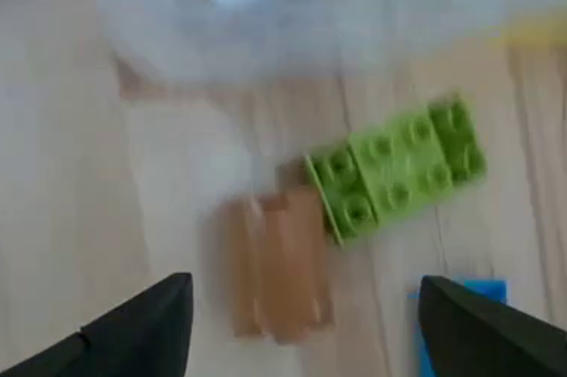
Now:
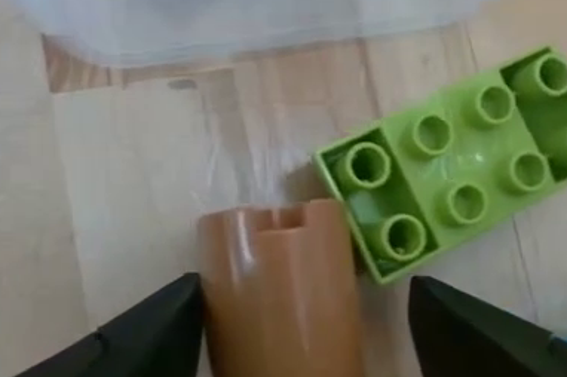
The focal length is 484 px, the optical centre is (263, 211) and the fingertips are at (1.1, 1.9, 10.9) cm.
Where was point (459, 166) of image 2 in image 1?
[396, 171]
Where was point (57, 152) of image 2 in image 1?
[129, 148]
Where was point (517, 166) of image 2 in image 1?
[431, 174]
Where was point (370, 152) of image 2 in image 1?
[341, 156]
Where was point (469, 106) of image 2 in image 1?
[406, 132]
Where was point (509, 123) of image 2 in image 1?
[430, 146]
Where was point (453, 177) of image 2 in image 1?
[392, 178]
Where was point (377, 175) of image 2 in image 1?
[345, 173]
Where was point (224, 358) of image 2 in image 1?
[237, 291]
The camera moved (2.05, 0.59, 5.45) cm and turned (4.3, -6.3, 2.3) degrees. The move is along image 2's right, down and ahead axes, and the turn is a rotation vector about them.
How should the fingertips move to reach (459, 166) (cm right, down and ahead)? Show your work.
Same point in image 1: (396, 171)
Lens distortion: small
With the camera's turn undone = (396, 171) rotated by (-4.3, 6.3, -2.3) degrees = (454, 200)
Parallax in y = 200 - 166 = 34 px
Pixels from centre = 200 - 211 = -11 px
Depth = (focal length * move down - pixels from centre * move ahead) / parallax = (484 * 0.59 - (-11) * 5.45) / 34 = (285.56 - (-59.95)) / 34 = 345.51 / 34 = 10.2 cm
Right of the camera = (x - centre x) * depth / focal length = (459 - 263) * 10.2 / 484 = 4.1 cm
Down from the camera = (y - centre y) * depth / focal length = (166 - 211) * 10.2 / 484 = -0.9 cm
From the fingertips = (right, down, depth) - fingertips = (4.1, -0.9, 10.2) - (1.1, 1.9, 10.9) = (3.0, -2.8, -0.7) cm
Between the fingers? no
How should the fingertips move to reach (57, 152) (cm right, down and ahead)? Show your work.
Same point in image 1: (129, 148)
Lens distortion: small
With the camera's turn undone = (129, 148) rotated by (-4.3, 6.3, -2.3) degrees = (184, 190)
Parallax in x = 184 - 57 = 127 px
Pixels from centre = 184 - 263 = -79 px
Depth = (focal length * move right - pixels from centre * move ahead) / parallax = (484 * 2.05 - (-79) * 5.45) / 127 = (992.2 - (-430.55)) / 127 = 1422.75 / 127 = 11.2 cm
Right of the camera = (x - centre x) * depth / focal length = (57 - 263) * 11.2 / 484 = -4.8 cm
Down from the camera = (y - centre y) * depth / focal length = (152 - 211) * 11.2 / 484 = -1.4 cm
From the fingertips = (right, down, depth) - fingertips = (-4.8, -1.4, 11.2) - (1.1, 1.9, 10.9) = (-5.9, -3.3, 0.3) cm
Between the fingers? no
